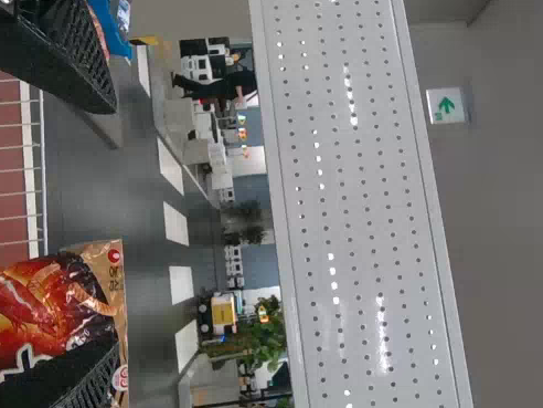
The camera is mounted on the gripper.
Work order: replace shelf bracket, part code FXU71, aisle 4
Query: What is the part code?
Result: FXU71
Query: How far does the snack bag @ (23, 305) lie from the point of view of this shot? I need it in millimetres. No need to be exact.
Result: 387
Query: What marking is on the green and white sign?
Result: An arrow
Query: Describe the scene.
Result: The view is turned on its side and shows an indoor space with a dark floor and a row of white floor markings. A pale metal panel full of small holes crosses the picture, with packaged snacks and black baskets on the left. A person in dark clothes, some plants and white furniture are in the background.
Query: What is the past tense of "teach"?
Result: Taught
Query: From this vantage point, how far off is the point at (302, 285)? I need it in millimetres. No need to be exact.
Result: 467
Query: Estimate, in the real 3D scene, the distance from the perforated white panel @ (364, 228) to the snack bag @ (23, 305). I need it in millimetres. No need to be exact.
Result: 342
Query: Looking at this photo, what's the depth of the perforated white panel @ (364, 228)? I need it in millimetres. No need to be exact.
Result: 482
